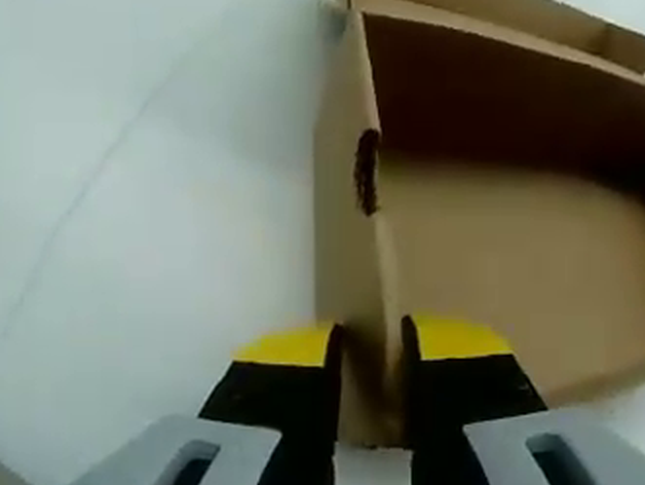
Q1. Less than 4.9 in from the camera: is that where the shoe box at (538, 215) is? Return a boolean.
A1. False

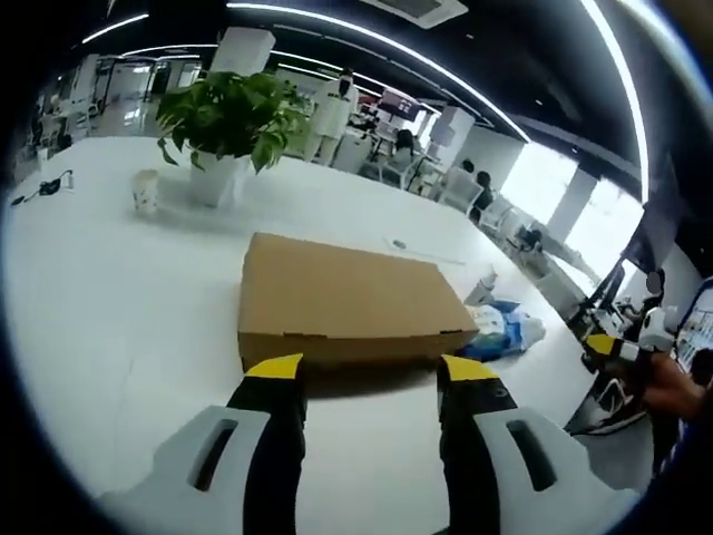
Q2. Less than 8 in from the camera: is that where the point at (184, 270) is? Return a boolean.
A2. False

